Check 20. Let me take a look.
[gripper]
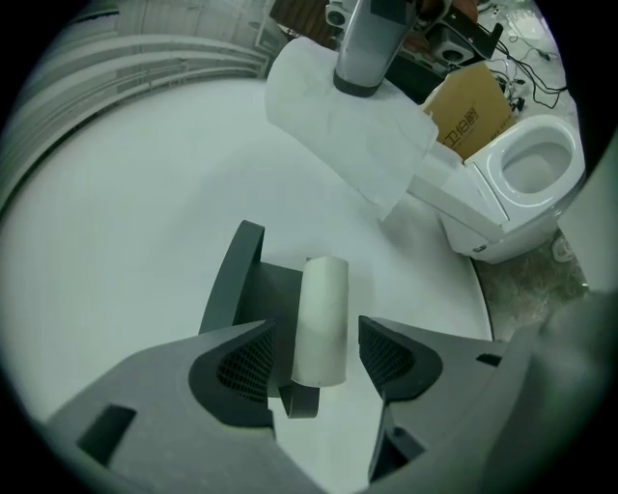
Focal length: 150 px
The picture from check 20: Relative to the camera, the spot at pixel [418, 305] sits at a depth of 28.0 centimeters.
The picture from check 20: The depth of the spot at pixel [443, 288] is 33.6 centimeters.
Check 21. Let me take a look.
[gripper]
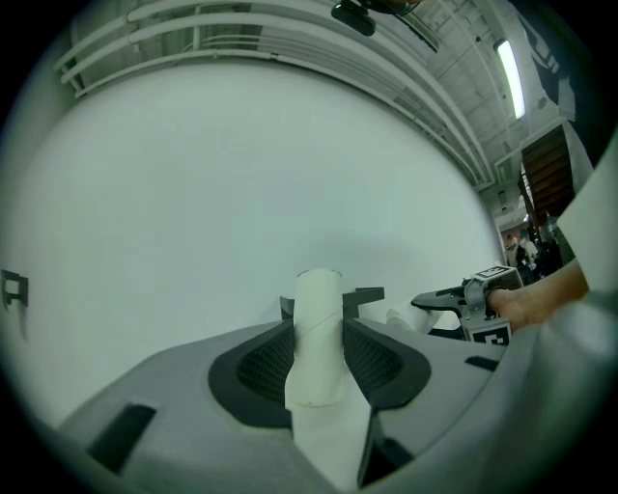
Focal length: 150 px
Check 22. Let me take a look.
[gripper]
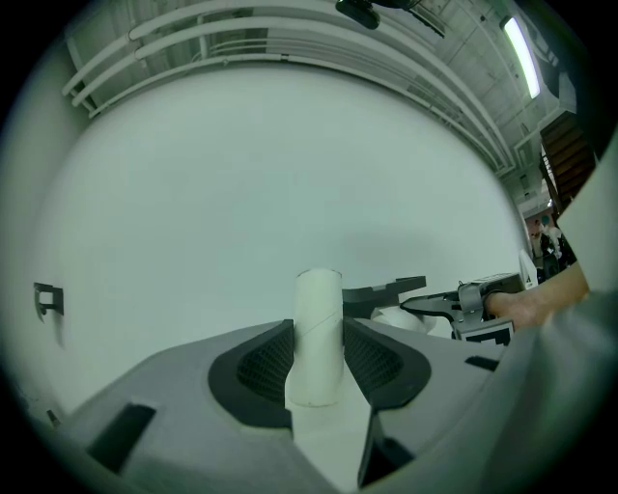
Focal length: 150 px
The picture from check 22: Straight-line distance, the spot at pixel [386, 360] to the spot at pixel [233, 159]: 46.1 centimeters.
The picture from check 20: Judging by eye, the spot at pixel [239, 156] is 29.6 centimeters from the camera.
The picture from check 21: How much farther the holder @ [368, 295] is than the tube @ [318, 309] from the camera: 13.0 centimeters.
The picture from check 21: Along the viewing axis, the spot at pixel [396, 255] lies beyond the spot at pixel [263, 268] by 12.7 centimeters.
